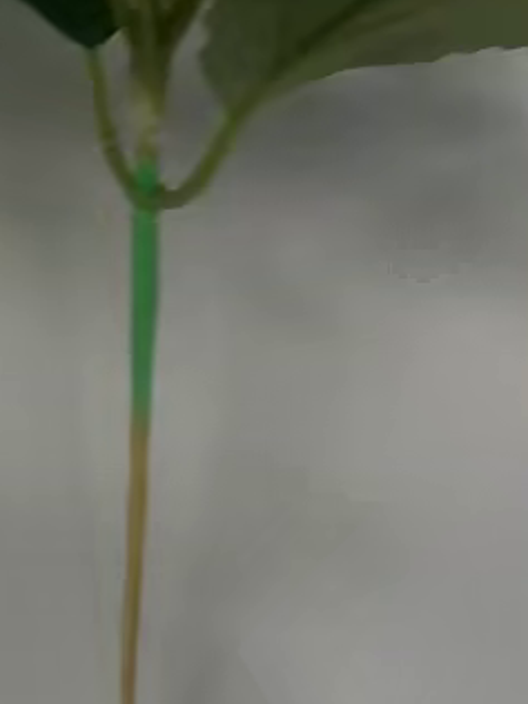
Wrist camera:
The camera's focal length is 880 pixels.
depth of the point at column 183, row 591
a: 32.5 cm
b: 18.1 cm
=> b
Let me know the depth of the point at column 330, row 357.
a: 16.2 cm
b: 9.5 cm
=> a
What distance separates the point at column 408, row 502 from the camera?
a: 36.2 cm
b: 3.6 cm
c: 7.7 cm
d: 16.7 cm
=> d
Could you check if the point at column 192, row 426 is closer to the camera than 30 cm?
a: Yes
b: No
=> a
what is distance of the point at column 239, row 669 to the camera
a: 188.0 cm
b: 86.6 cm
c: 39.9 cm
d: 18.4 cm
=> d
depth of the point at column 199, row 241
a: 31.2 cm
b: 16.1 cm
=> b
